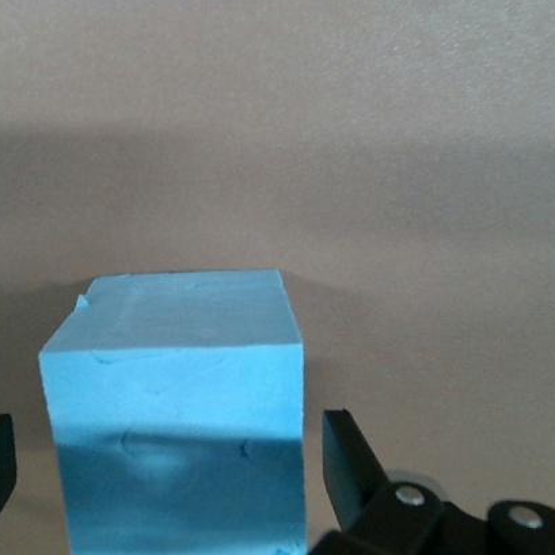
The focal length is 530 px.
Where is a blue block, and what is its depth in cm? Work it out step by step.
Pixel: (171, 372)
Opposite edges: (50, 417), (301, 411)
Apparent size = √((301 − 50)² + (417 − 411)²) = 251 px
Real size ≈ 5.7 cm
Distance from the camera = focal length × real size ÷ apparent size = 530 × 5.7 ÷ 251 = 12.0 cm
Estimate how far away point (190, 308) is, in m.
0.14
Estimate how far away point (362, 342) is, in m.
0.17
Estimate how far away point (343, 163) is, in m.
0.16
